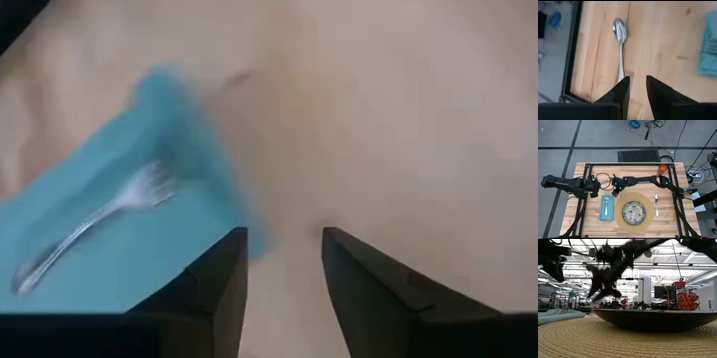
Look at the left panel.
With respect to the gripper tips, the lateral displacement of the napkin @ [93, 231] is 11.3 cm left.
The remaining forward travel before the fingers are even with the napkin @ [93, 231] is 9.5 cm.
